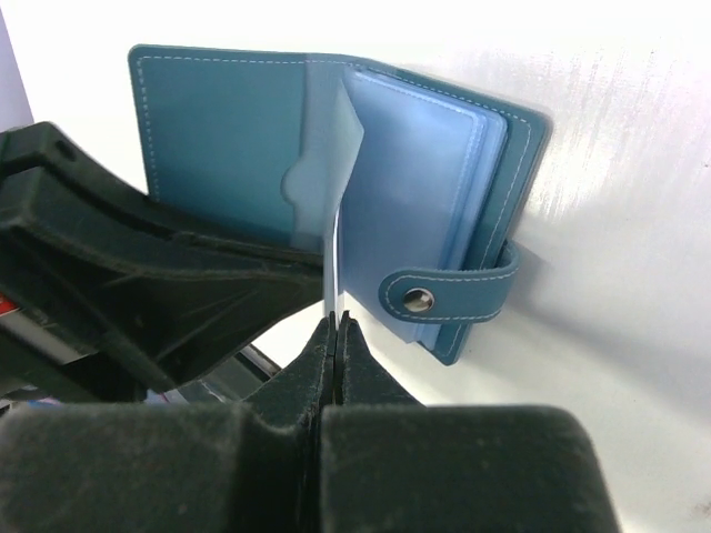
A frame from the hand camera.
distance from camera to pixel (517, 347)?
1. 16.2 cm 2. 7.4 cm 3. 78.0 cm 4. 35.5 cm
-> 1.
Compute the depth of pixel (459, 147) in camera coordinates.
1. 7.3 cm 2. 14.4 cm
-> 2.
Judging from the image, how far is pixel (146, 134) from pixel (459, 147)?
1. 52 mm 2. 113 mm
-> 2.
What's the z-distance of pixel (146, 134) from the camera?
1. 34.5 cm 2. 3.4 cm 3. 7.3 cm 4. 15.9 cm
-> 4.
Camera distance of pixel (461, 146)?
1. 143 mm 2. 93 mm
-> 1.
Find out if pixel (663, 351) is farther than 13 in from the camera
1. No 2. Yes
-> 1.
